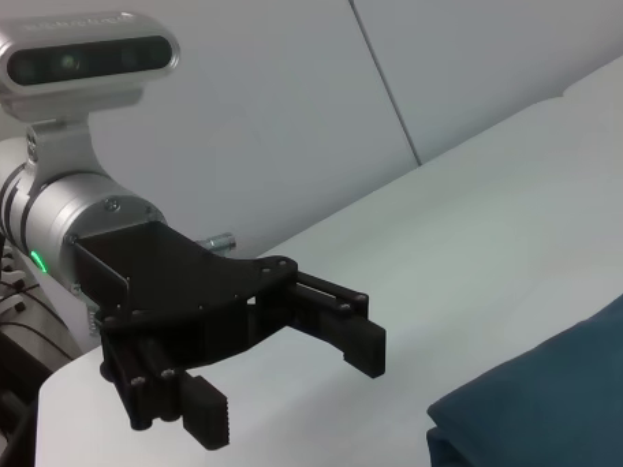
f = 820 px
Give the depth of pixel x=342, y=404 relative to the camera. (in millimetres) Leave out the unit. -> 526
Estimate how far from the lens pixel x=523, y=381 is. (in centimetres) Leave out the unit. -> 38.7
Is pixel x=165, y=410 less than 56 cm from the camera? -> Yep.
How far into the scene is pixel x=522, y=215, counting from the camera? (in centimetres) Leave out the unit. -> 65.3
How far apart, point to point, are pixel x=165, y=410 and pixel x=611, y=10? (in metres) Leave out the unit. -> 0.778
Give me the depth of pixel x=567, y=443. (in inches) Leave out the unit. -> 13.8
